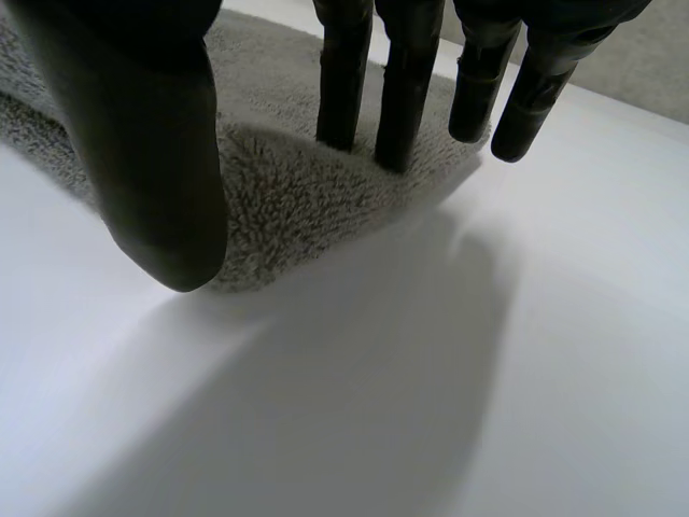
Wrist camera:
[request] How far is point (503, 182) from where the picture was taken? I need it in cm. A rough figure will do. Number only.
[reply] 35
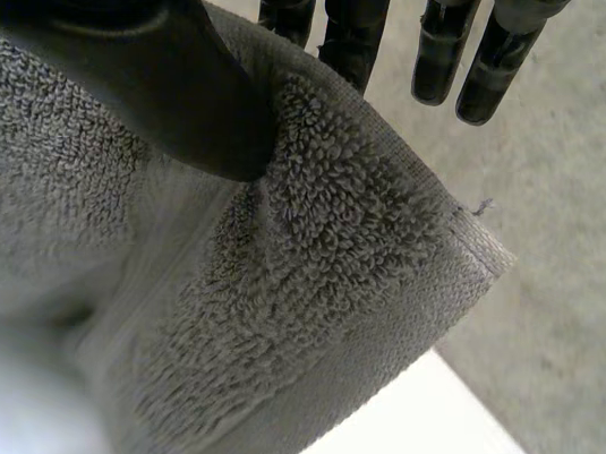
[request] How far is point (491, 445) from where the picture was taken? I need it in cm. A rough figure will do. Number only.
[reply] 58
